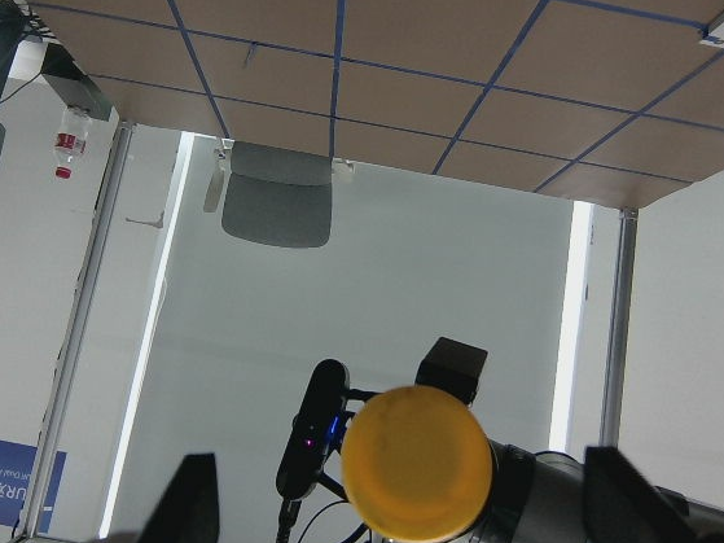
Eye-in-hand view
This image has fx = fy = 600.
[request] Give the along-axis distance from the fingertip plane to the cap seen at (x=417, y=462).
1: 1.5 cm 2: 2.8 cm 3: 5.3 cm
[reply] 3: 5.3 cm
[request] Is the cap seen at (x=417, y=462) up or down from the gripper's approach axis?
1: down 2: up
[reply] 1: down
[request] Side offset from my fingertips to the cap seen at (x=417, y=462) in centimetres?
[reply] Right by 1.1 cm.
